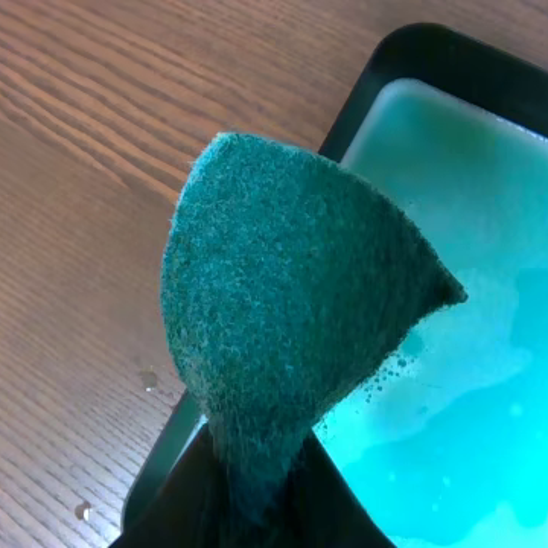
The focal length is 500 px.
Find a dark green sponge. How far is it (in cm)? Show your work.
Pixel: (306, 274)
Endpoints: (185, 384), (370, 185)
Size in the image = √((370 - 185)² + (384 - 185)²) = 272 px
Real size ≈ 4.4 cm
Depth = focal length · real size / size in the image = 500 · 4.4 / 272 = 8.1 cm
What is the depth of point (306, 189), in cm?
8.1
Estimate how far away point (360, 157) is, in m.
0.25
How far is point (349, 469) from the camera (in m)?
0.23
